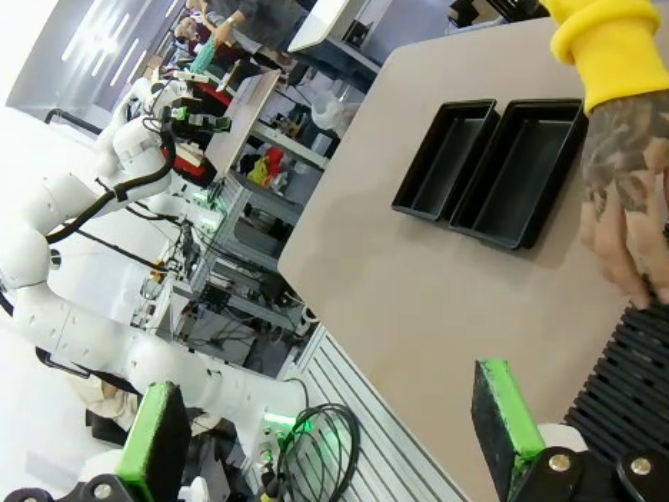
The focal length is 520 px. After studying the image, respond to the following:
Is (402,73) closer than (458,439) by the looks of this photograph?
No

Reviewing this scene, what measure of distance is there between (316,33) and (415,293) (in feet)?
5.614

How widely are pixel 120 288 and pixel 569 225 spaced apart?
2787 mm

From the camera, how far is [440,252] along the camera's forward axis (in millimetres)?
678

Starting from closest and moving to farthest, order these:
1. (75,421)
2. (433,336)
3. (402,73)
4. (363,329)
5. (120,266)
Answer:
(433,336) → (363,329) → (402,73) → (120,266) → (75,421)

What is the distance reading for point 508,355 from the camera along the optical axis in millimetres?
501

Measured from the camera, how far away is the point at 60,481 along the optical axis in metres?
2.747

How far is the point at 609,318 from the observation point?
41.2 centimetres

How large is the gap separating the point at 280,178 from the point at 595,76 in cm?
428.2

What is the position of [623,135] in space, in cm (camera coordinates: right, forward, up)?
(19.1, 29.9, 7.6)

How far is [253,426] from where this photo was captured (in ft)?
3.458

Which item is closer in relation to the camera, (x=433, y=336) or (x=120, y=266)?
(x=433, y=336)

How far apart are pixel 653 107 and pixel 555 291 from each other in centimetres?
23.6

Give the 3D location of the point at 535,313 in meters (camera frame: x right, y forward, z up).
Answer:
(0.202, 0.492, -0.064)

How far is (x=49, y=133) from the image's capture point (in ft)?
12.263

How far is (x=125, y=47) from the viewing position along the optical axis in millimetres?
6761

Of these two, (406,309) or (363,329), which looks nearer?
(406,309)

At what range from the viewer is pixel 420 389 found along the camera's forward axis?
59.4 cm

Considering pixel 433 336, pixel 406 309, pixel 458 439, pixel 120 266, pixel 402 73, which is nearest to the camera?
pixel 458 439

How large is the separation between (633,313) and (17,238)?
37.26 inches

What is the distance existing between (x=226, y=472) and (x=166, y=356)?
17.83 inches

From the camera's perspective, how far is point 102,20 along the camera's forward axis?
4998mm

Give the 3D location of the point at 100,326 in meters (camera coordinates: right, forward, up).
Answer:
(-0.462, 0.945, -0.150)
